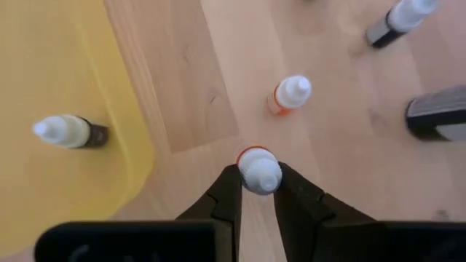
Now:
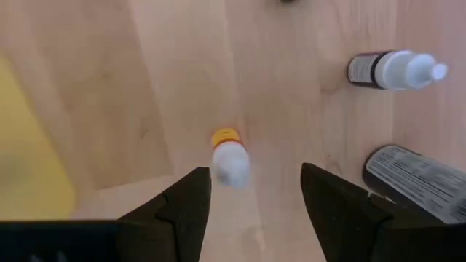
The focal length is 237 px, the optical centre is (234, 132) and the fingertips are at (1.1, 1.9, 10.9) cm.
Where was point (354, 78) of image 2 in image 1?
[374, 39]
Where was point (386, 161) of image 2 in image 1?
[424, 101]
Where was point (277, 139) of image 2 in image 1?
[323, 97]
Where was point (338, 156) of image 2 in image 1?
[378, 107]
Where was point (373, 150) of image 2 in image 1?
[410, 101]
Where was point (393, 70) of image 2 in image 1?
[405, 7]
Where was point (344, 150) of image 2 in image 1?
[383, 104]
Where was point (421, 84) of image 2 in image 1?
[428, 6]
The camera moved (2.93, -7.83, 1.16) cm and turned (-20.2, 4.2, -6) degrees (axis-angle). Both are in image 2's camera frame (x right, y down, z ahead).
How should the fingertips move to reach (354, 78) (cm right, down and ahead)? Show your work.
Same point in image 1: (374, 39)
Lens distortion: small
Corrected for the turn = (374, 39) rotated by (20.2, -4.2, 6) degrees = (394, -51)
Disparity in y = -51 − 78 = -129 px
Pixels from centre = -51 − 132 = -183 px
Depth = (focal length × move down − pixels from centre × move ahead) / disparity = (237 × (-7.83) − (-183) × 1.16) / (-129) = (-1855.71 − (-212.28)) / (-129) = -1643.43 / (-129) = 12.7 cm
Right of the camera = (x − centre x) × depth / focal length = (354 − 234) × 12.7 / 237 = 6.4 cm
Down from the camera = (y − centre y) × depth / focal length = (78 − 132) × 12.7 / 237 = -2.9 cm
From the fingertips = (right, down, depth) − fingertips = (6.4, -2.9, 12.7) − (1.1, 1.9, 10.9) = (5.3, -4.8, 1.8) cm
Between the fingers? no
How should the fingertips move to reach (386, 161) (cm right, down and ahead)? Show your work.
Same point in image 1: (424, 101)
Lens distortion: small
Corrected for the turn = (424, 101) rotated by (20.2, -4.2, 6) degrees = (420, 34)
Disparity in y = 34 − 161 = -127 px
Pixels from centre = 34 − 132 = -98 px
Depth = (focal length × move down − pixels from centre × move ahead) / disparity = (237 × (-7.83) − (-98) × 1.16) / (-127) = (-1855.71 − (-113.68)) / (-127) = -1742.03 / (-127) = 13.7 cm
Right of the camera = (x − centre x) × depth / focal length = (386 − 234) × 13.7 / 237 = 8.8 cm
Down from the camera = (y − centre y) × depth / focal length = (161 − 132) × 13.7 / 237 = 1.7 cm
From the fingertips = (right, down, depth) − fingertips = (8.8, 1.7, 13.7) − (1.1, 1.9, 10.9) = (7.7, -0.2, 2.8) cm
Between the fingers? no
